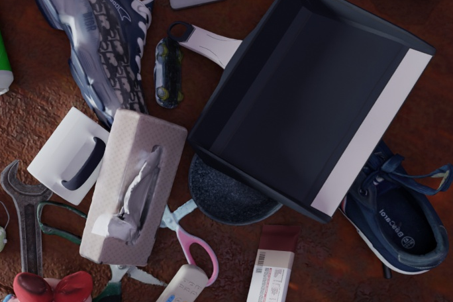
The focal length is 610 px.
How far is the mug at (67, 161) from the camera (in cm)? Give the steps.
Edge pixels: (98, 124), (49, 189)
Actual size ~ 10.0 cm
Size in pixels = sqrt((98 - 49)**2 + (189 - 124)**2) = 81 px
Distance = focal length * actual size / size in pixels = 610 * 10.0 / 81 = 75.3 cm
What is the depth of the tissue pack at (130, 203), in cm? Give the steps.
Edge pixels: (153, 117), (110, 265)
Actual size ~ 18.1 cm
Size in pixels = sqrt((153 - 110)**2 + (265 - 117)**2) = 154 px
Distance = focal length * actual size / size in pixels = 610 * 18.1 / 154 = 71.7 cm
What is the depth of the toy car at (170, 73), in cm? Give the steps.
Edge pixels: (167, 37), (169, 109)
Actual size ~ 9.1 cm
Size in pixels = sqrt((169 - 167)**2 + (109 - 37)**2) = 72 px
Distance = focal length * actual size / size in pixels = 610 * 9.1 / 72 = 77.1 cm
